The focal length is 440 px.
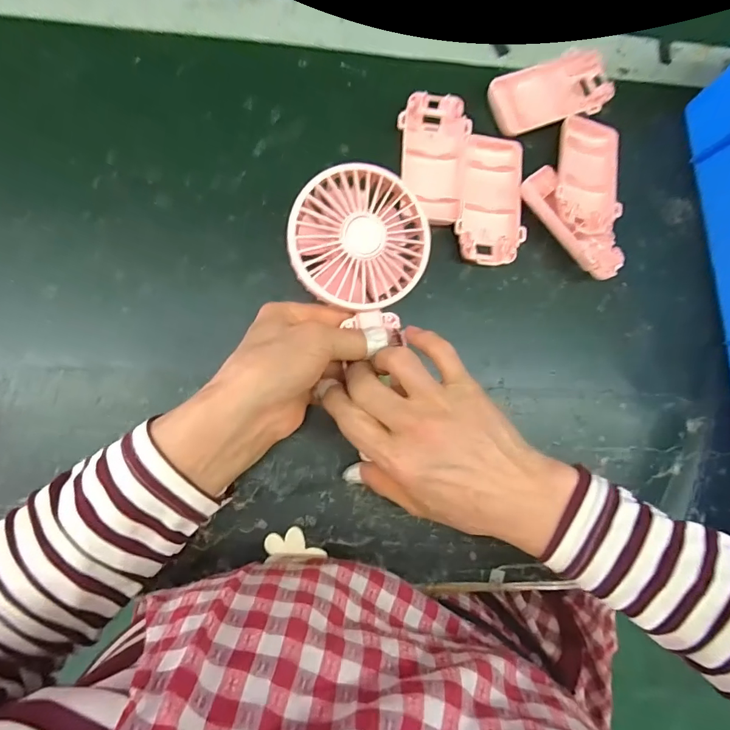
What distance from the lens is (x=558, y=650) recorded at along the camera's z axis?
1.156 feet

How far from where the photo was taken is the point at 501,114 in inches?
13.49

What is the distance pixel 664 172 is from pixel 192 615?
0.446 meters

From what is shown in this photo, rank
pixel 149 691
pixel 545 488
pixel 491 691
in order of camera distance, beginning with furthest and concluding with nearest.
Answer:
pixel 545 488, pixel 491 691, pixel 149 691

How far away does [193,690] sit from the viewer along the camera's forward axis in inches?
6.08

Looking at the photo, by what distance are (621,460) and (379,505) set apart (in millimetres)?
190

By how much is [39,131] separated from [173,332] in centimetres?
16.3

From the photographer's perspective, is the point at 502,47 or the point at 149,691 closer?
the point at 149,691

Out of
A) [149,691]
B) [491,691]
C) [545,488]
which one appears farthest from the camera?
[545,488]

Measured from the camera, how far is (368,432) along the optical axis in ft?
0.834

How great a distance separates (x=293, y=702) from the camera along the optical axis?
16.8 centimetres

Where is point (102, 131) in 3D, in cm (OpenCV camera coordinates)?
(-18.4, -16.3, 31.1)

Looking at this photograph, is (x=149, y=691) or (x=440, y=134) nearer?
(x=149, y=691)

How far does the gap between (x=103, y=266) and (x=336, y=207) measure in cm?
16.8

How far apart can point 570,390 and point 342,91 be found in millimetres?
283

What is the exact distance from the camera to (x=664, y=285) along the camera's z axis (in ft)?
1.153

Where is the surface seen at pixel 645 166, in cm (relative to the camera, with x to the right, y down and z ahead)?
(22.8, -16.1, 36.1)

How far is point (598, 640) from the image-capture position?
14.20 inches

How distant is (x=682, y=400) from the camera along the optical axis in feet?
1.127

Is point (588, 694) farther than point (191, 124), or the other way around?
point (588, 694)

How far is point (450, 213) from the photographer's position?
326 millimetres

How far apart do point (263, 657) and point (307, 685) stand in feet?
0.068

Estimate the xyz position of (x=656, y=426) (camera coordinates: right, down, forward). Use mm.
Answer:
(225, 48, 344)
